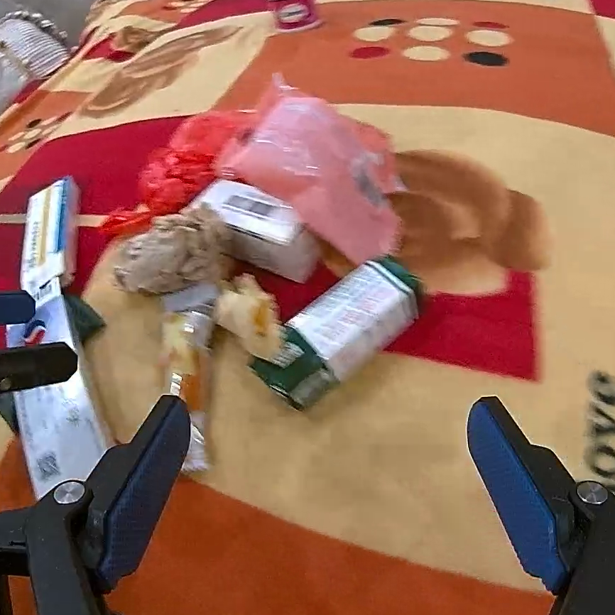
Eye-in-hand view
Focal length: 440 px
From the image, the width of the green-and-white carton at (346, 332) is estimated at three centimetres.
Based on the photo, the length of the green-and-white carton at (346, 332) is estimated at seven centimetres.
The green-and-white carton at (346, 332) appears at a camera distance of seventeen centimetres.
